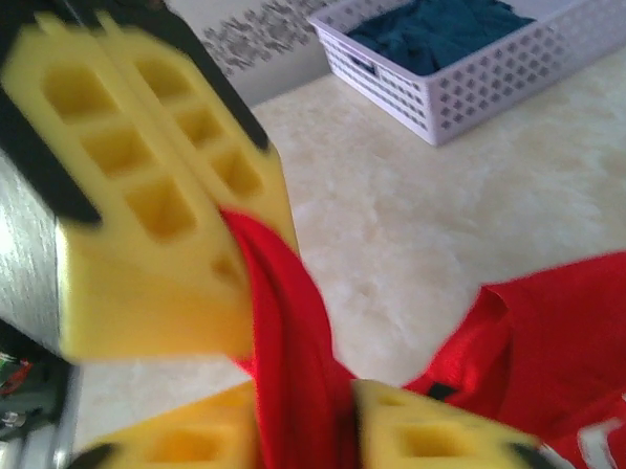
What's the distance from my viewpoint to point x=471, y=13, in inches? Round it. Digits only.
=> 19
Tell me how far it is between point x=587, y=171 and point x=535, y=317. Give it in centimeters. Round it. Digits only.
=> 17
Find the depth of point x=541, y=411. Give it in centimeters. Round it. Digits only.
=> 23
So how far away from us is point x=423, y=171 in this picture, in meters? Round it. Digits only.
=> 0.41
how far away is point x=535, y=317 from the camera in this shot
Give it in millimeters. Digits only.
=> 260
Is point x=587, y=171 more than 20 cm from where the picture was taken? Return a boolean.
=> true
